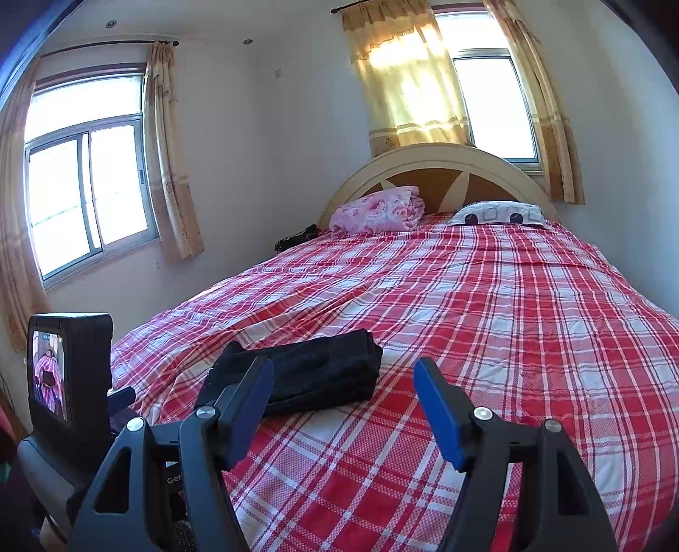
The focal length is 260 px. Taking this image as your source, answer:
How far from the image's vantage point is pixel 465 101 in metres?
1.346

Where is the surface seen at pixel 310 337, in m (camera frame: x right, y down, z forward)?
(-0.065, 0.092, 0.524)

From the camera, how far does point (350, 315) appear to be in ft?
1.899

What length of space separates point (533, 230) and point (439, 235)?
19.87 inches

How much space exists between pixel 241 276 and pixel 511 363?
1070 mm

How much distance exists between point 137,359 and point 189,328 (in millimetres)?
186

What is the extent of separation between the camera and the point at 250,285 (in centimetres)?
93.9

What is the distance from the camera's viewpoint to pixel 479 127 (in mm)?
1409

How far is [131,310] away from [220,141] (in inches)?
60.14

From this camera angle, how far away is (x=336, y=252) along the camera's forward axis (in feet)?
3.961

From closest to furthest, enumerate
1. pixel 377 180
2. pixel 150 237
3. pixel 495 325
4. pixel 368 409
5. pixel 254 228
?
1. pixel 368 409
2. pixel 495 325
3. pixel 150 237
4. pixel 377 180
5. pixel 254 228

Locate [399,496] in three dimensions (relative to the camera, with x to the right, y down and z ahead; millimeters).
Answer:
(51, 180, 174)

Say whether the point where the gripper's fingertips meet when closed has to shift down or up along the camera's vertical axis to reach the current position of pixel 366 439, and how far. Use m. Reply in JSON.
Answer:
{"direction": "down", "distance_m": 0.118}

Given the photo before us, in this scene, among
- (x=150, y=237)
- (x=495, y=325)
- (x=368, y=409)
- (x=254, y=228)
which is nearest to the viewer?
(x=368, y=409)

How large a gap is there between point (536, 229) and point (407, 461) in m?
1.345

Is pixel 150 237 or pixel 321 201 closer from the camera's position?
pixel 150 237

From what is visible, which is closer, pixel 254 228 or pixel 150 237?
pixel 150 237

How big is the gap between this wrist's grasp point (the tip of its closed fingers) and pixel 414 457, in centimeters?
16.0

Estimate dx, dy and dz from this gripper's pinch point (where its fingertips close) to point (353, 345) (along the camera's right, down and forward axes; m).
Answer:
(0.014, 0.035, 0.219)

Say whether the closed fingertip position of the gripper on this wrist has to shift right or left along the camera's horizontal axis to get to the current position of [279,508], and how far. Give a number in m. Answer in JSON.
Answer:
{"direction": "left", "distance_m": 0.063}

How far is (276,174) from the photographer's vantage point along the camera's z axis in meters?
2.282

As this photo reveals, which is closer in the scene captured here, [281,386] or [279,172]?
[281,386]

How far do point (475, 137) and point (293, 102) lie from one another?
1632 millimetres

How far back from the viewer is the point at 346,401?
0.949 feet

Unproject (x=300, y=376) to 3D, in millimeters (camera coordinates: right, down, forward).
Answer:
(-55, 110, 326)

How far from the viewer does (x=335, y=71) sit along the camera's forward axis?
1642 mm

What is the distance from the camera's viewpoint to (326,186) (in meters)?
2.097
